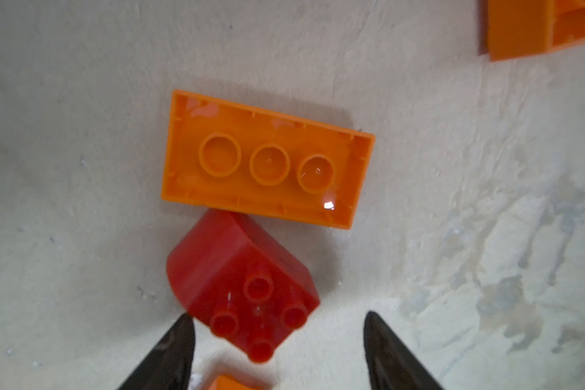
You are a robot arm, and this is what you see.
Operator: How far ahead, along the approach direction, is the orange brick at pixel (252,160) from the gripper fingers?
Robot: I'd say 12 mm.
